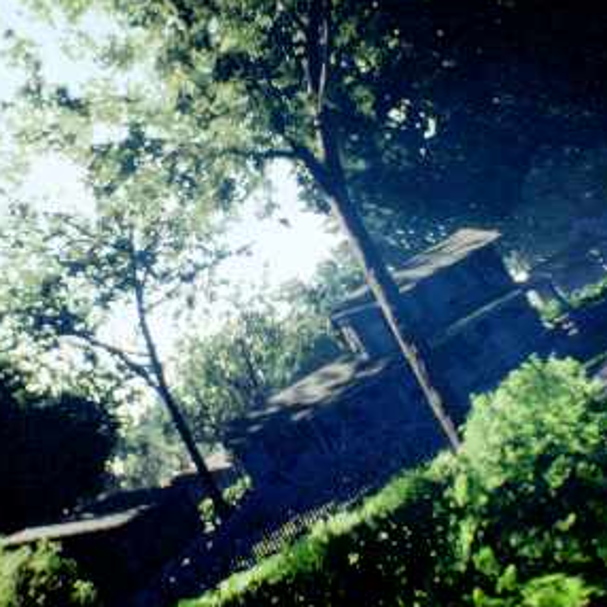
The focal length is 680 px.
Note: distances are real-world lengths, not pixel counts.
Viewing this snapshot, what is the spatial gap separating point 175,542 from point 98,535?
1143 centimetres

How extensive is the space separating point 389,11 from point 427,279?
17338 millimetres

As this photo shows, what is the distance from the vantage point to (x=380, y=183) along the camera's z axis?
104 ft

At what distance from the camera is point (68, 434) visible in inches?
2039

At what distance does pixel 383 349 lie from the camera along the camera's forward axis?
43148 millimetres

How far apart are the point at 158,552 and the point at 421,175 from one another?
26.8 m

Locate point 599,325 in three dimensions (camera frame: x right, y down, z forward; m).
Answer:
(19.07, 1.24, 45.64)

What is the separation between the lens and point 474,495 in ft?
21.4

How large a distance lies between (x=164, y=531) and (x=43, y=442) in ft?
43.9

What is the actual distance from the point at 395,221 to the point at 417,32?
10227 millimetres

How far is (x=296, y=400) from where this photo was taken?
44.6m

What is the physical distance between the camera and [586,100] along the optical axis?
97.3ft

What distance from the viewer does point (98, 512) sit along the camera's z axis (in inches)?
1628

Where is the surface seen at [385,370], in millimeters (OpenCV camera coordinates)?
(4314, 3476, 37589)

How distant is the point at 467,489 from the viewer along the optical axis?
678cm

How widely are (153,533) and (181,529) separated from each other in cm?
581

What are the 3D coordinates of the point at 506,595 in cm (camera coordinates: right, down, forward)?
(126, 182, 454)

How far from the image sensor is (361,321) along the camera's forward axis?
43148 millimetres
